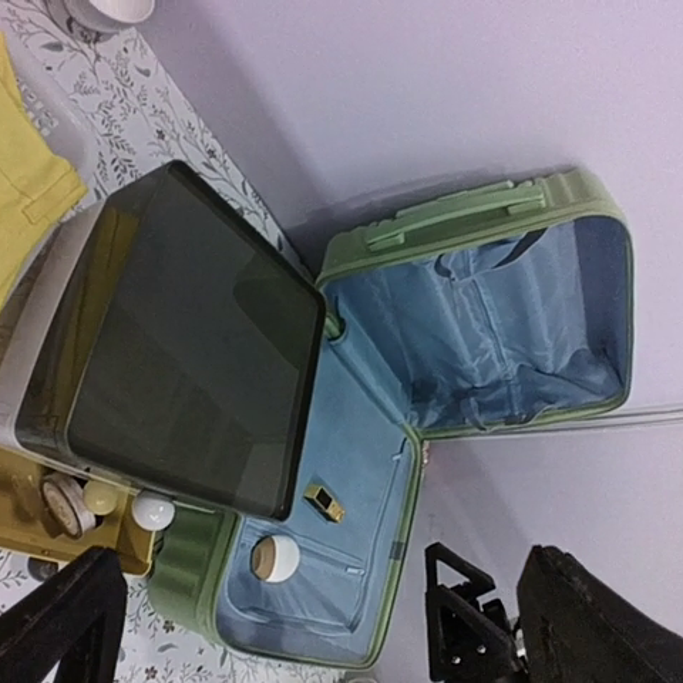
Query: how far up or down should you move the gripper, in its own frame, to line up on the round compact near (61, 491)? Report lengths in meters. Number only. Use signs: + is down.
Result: 0.185
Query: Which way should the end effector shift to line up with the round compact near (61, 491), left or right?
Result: left
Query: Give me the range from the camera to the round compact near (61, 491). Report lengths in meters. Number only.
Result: 0.356
